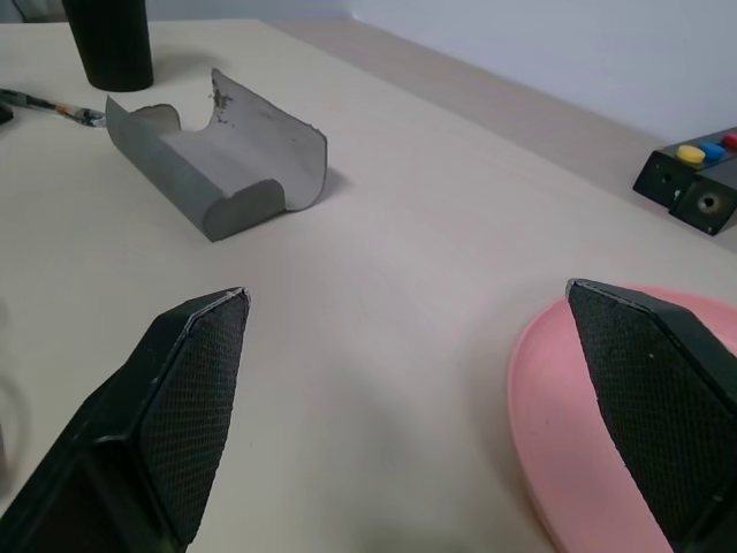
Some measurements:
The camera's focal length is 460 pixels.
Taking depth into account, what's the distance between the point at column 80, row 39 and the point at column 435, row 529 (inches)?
About 20.2 inches
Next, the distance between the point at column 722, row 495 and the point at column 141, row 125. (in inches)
About 13.9 inches
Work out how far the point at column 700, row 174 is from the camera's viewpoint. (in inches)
About 15.2 inches
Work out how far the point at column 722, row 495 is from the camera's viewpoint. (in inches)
About 2.3 inches
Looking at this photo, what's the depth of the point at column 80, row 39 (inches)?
About 17.0 inches
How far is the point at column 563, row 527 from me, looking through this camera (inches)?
About 6.6 inches
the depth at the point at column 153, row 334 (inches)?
About 2.8 inches
